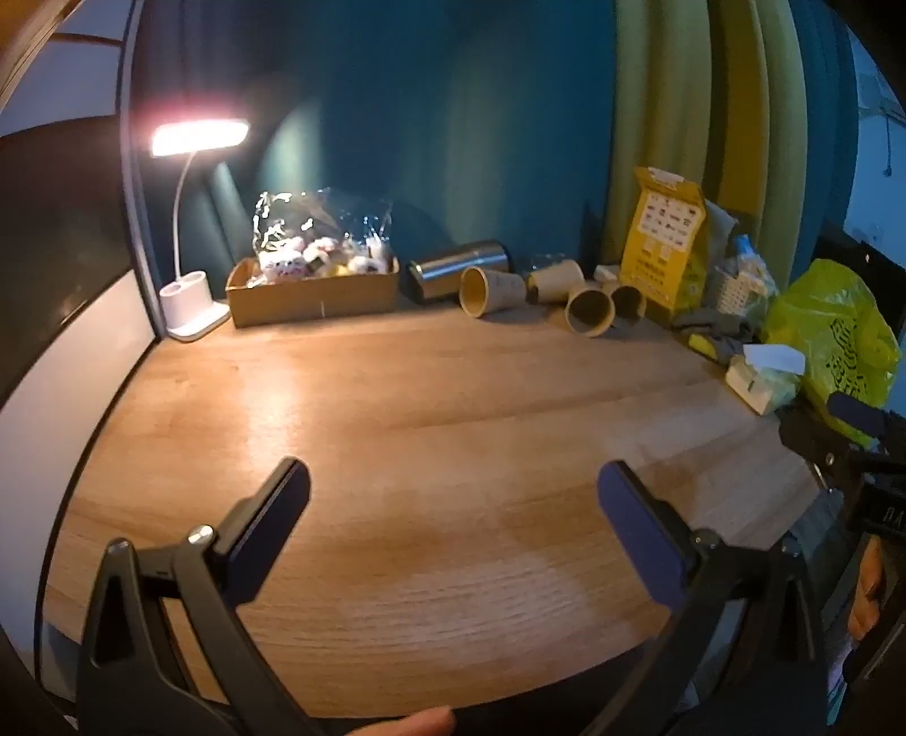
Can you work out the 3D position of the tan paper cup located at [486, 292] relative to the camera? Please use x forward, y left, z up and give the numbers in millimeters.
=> (474, -47, 106)
